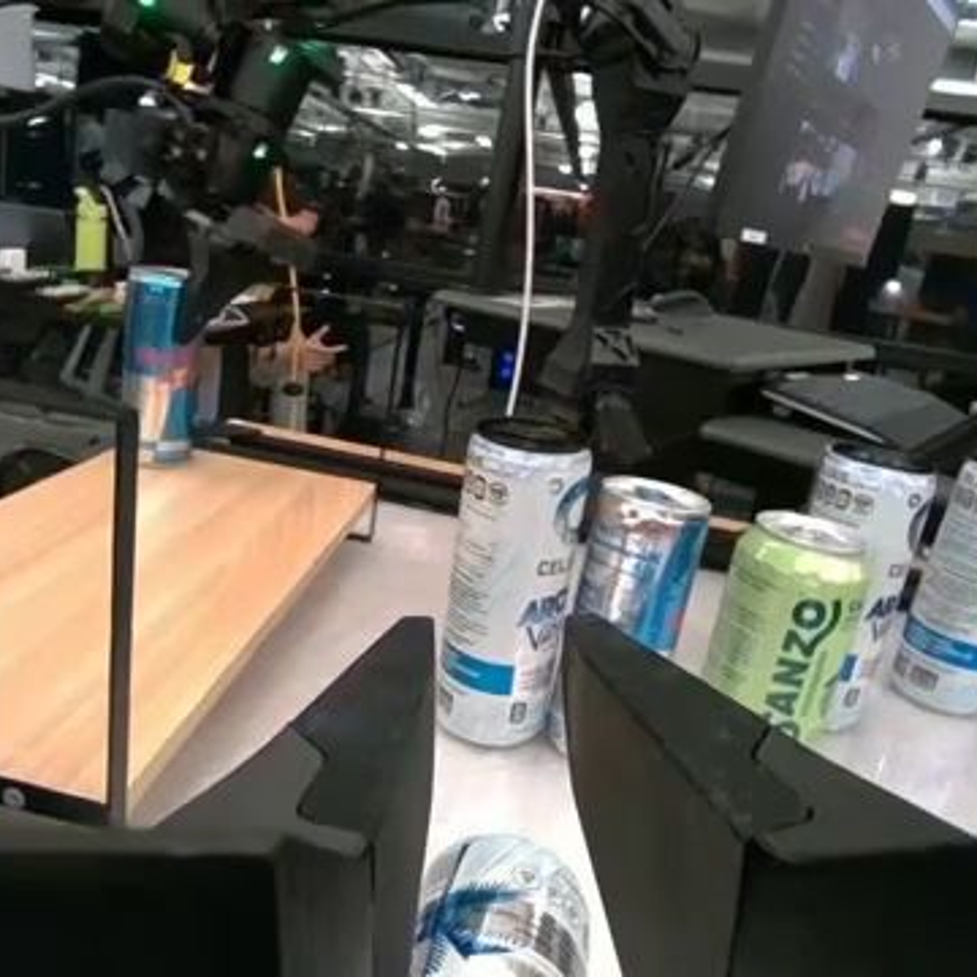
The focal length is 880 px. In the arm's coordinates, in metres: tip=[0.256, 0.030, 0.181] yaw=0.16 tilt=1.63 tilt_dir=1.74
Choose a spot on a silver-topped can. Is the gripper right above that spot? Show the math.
Silver-topped can: at (503, 921)
Spot straight below the gripper: below the image
Offset right in the image ≈ 0.038 m
Offset up in the image ≈ 0.103 m
Image right, in the arm's axes = (cos(yaw), sin(yaw)) = (cos(0.16), sin(0.16)) = (0.987, 0.159)
Image up, in the arm's axes = (-sin(yaw), cos(yaw)) = (-0.159, 0.987)
Move = offset right · image right + offset up · image up = 0.038 · (0.987, 0.159) + 0.103 · (-0.159, 0.987) = (0.021, 0.108) m
New position = tip + move = (0.256, 0.030) + (0.021, 0.108) = (0.277, 0.138) m
Distance to move = √(0.021² + 0.108²) = 0.110 m
Lined up (within 0.02 m)? 0.110 ≥ 0.02, so no
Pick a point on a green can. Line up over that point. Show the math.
Green can: at (799, 568)
Spot straight below the gripper: below the image
Offset right in the image ≈ 0.190 m
Offset up in the image ≈ 0.297 m
Image right, in the arm's axes = (cos(yaw), sin(yaw)) = (cos(0.16), sin(0.16)) = (0.987, 0.159)
Image up, in the arm's axes = (-sin(yaw), cos(yaw)) = (-0.159, 0.987)
Move = offset right · image right + offset up · image up = 0.190 · (0.987, 0.159) + 0.297 · (-0.159, 0.987) = (0.140, 0.323) m
New position = tip + move = (0.256, 0.030) + (0.140, 0.323) = (0.396, 0.353) m
Distance to move = √(0.140² + 0.323²) = 0.352 m
Lined up to begin with (within 0.02 m)? 0.352 ≥ 0.02, so no
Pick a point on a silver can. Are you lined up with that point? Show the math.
Silver can: at (527, 460)
Spot straight below the gripper: below the image
Offset right in the image ≈ 0.044 m
Offset up in the image ≈ 0.269 m
Image right, in the arm's axes = (cos(yaw), sin(yaw)) = (cos(0.16), sin(0.16)) = (0.987, 0.159)
Image up, in the arm's axes = (-sin(yaw), cos(yaw)) = (-0.159, 0.987)
Move = offset right · image right + offset up · image up = 0.044 · (0.987, 0.159) + 0.269 · (-0.159, 0.987) = (0.001, 0.272) m
New position = tip + move = (0.256, 0.030) + (0.001, 0.272) = (0.257, 0.302) m
Distance to move = √(0.001² + 0.272²) = 0.272 m
Lined up (within 0.02 m)? 0.272 ≥ 0.02, so no
